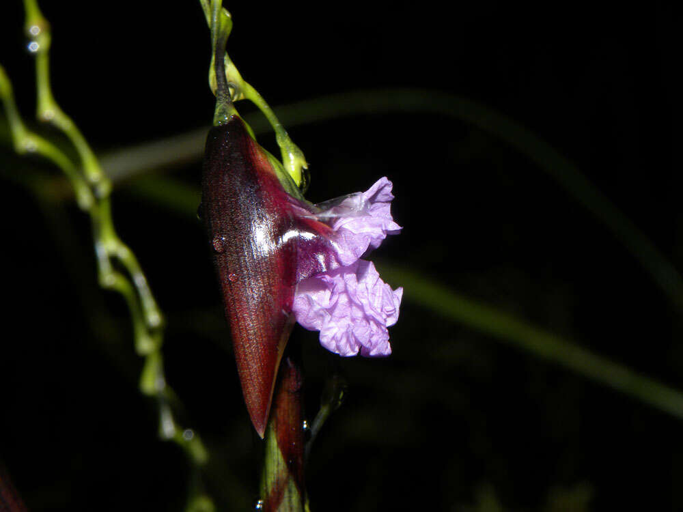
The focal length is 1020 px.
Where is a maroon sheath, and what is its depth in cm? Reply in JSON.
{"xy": [251, 258], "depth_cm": 9.8}
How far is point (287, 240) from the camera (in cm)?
9.9
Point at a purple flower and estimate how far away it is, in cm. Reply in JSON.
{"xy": [352, 278], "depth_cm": 10.1}
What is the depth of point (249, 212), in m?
0.098
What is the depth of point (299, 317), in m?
0.100
